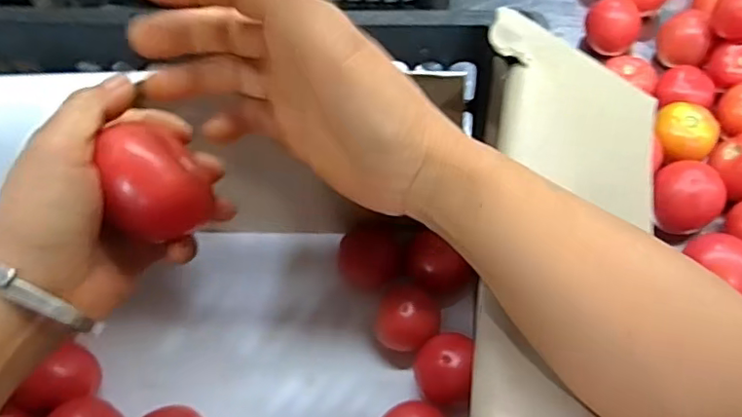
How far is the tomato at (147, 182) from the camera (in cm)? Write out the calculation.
Opposite edges: (100, 181), (213, 181)
Actual size ≈ 5.6 cm
Apparent size = 213 − 100 = 113 px
Focal length ≈ 560 px
Distance = focal length × actual size ÷ apparent size = 560 × 5.6 ÷ 113 = 27.8 cm
